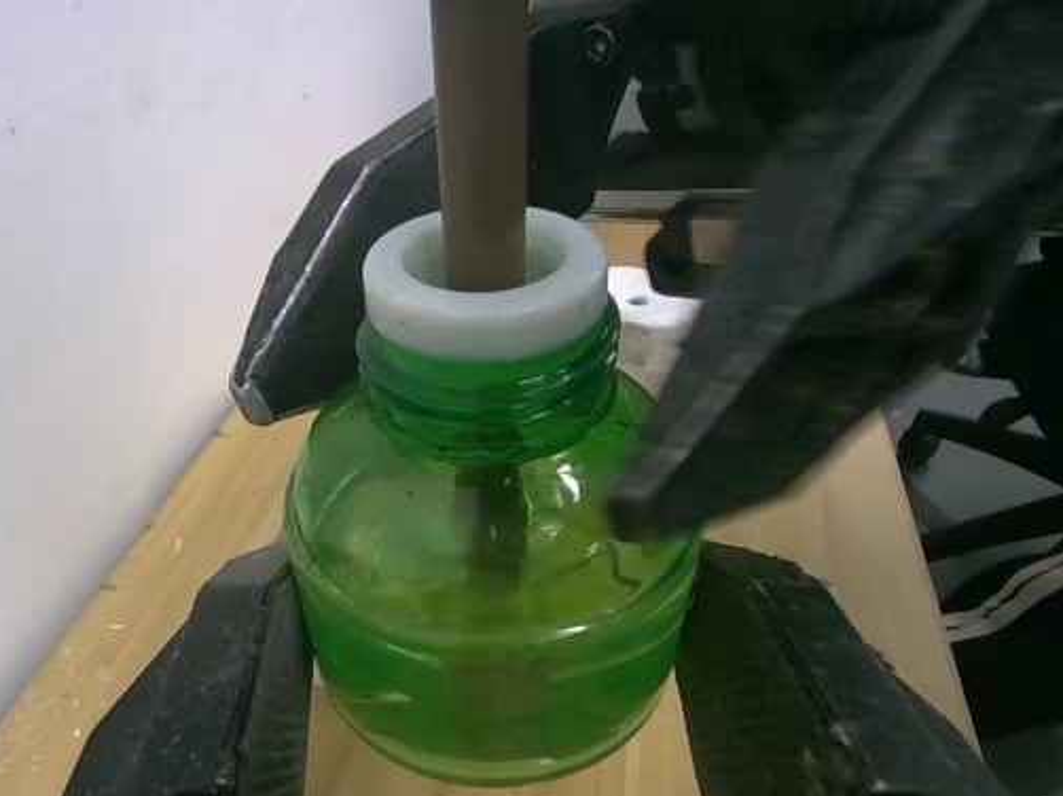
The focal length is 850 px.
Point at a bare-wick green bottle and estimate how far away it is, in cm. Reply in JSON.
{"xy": [490, 602], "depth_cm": 7.4}
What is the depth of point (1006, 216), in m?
0.065
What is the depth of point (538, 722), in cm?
8.1
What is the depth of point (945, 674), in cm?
26.1
